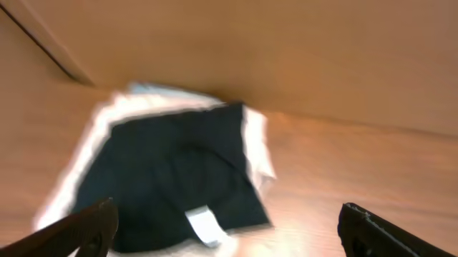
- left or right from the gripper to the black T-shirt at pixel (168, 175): left
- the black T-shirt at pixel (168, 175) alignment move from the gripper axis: left: 7.3 cm, down: 10.0 cm
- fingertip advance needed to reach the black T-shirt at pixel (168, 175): 15.5 cm
